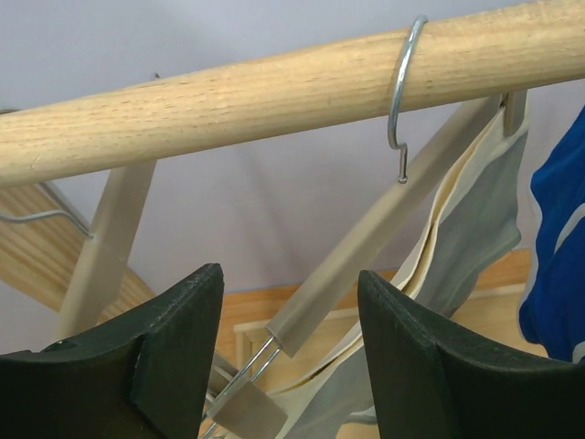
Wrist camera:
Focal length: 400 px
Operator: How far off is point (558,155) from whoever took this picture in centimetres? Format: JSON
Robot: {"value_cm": 35.8}
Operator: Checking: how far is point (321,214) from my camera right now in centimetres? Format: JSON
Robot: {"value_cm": 58.6}
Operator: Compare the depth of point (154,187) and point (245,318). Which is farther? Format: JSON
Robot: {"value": "point (245,318)"}
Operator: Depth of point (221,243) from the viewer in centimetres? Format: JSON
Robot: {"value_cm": 62.6}
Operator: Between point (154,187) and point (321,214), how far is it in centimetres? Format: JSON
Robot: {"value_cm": 23.8}
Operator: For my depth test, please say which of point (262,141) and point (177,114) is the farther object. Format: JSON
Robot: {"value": "point (262,141)"}
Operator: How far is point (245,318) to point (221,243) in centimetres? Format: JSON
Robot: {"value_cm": 16.4}
